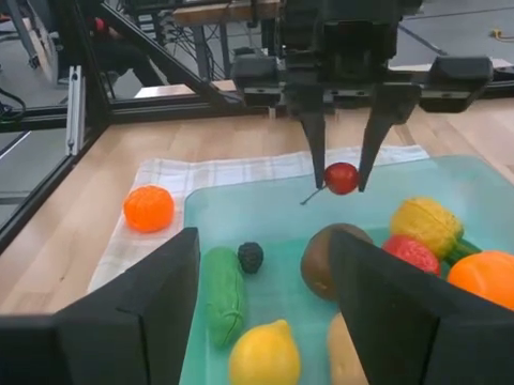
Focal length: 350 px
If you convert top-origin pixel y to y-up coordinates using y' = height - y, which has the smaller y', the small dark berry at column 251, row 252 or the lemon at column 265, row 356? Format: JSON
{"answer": "the lemon"}

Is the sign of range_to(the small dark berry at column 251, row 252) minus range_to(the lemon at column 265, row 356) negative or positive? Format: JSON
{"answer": "positive"}

